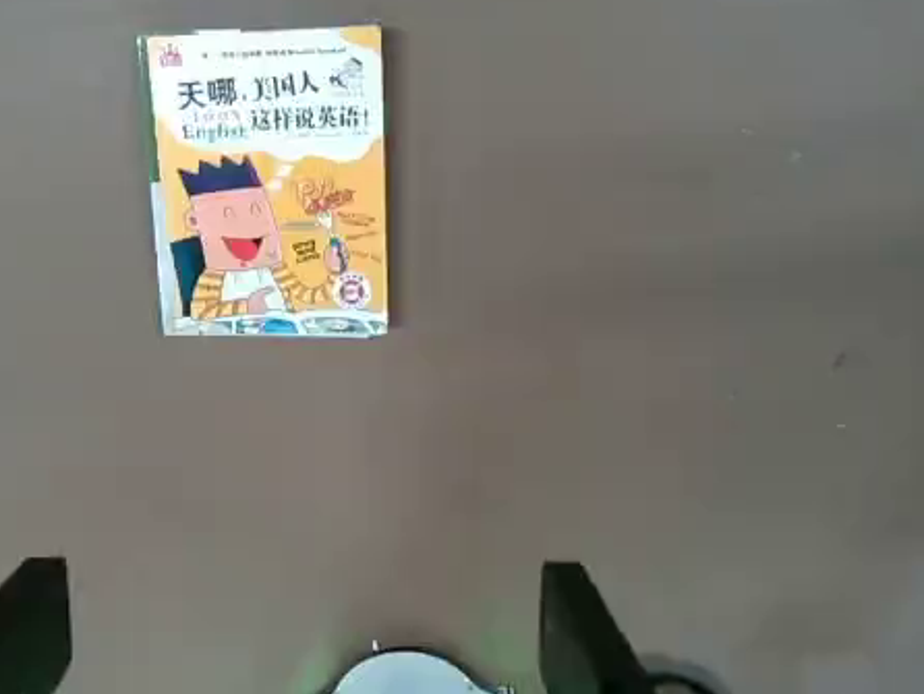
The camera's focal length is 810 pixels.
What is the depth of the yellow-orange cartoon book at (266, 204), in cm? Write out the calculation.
Physical size: about 23.3 cm
Opposite edges: (261, 32), (270, 335)
Apparent size = sqrt((270 - 261)^2 + (335 - 32)^2) = 303 px
Depth = focal length * physical size / apparent size = 810 * 23.3 / 303 = 62.3 cm
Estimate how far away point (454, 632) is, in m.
0.758
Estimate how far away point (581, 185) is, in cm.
62.8
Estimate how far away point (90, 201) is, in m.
0.663
